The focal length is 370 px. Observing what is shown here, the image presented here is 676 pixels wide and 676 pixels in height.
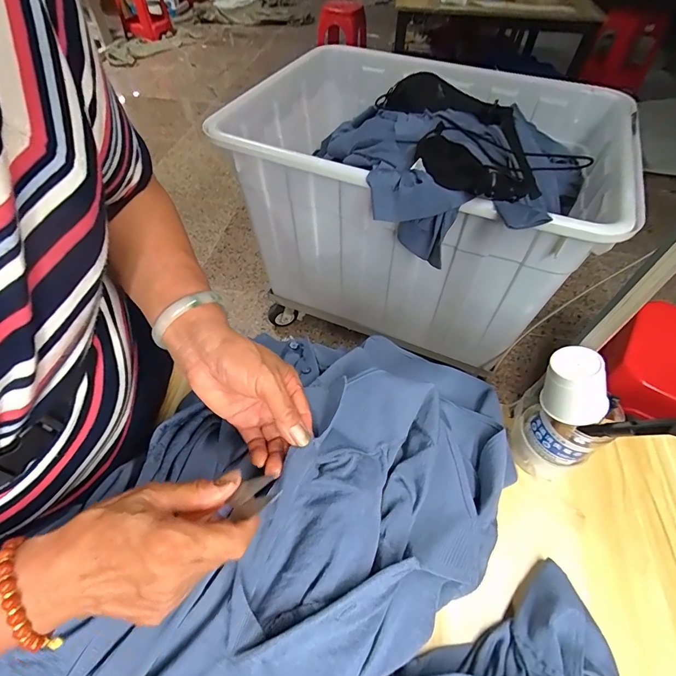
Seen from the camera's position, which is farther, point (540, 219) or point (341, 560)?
point (540, 219)

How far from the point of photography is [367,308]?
115.7 cm

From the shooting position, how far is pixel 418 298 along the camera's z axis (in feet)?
3.403

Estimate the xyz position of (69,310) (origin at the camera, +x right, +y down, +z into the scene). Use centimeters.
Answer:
(-16.9, -1.7, 23.6)

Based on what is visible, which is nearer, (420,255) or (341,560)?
(341,560)

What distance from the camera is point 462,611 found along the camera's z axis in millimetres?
387

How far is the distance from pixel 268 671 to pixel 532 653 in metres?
0.242

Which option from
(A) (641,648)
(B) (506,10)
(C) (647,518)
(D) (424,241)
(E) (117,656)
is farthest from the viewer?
(B) (506,10)

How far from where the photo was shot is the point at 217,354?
0.296 meters

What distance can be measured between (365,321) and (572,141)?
2.781 feet

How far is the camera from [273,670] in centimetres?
27.0

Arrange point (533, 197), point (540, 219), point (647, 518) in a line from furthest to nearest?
point (533, 197)
point (540, 219)
point (647, 518)

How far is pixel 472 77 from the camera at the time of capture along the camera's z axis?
122.5cm

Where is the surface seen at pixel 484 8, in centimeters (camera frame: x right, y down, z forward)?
(71.2, -160.3, 182.4)

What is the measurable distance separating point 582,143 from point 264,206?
0.985 meters

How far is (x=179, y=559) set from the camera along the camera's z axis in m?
0.228

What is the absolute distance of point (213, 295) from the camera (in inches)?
12.85

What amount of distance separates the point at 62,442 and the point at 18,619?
11.6cm

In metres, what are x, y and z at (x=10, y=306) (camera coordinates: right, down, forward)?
(-0.176, -0.017, 0.201)

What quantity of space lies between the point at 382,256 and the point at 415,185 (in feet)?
0.849

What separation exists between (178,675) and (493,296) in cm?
90.6

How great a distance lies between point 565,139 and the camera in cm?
116.2

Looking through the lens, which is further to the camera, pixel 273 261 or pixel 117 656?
pixel 273 261
